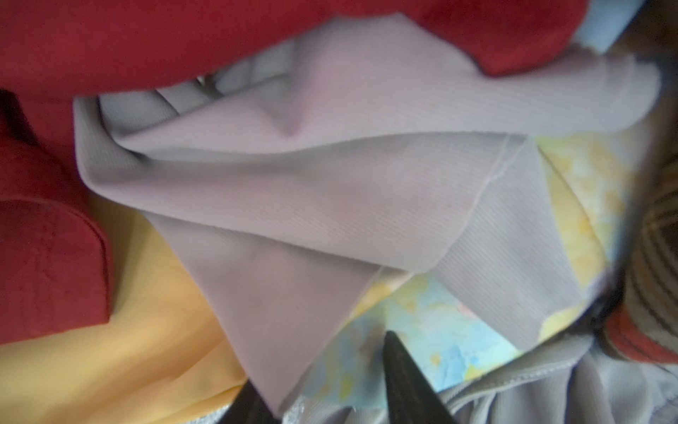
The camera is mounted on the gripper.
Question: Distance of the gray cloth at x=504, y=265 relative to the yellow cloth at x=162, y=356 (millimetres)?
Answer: 148 millimetres

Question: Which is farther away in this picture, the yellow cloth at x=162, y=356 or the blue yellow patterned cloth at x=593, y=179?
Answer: the yellow cloth

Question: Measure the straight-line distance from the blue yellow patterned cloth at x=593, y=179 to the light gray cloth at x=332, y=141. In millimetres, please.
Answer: 80 millimetres

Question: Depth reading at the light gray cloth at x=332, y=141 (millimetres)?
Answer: 64 millimetres

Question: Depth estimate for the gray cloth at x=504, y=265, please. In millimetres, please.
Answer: 67 millimetres

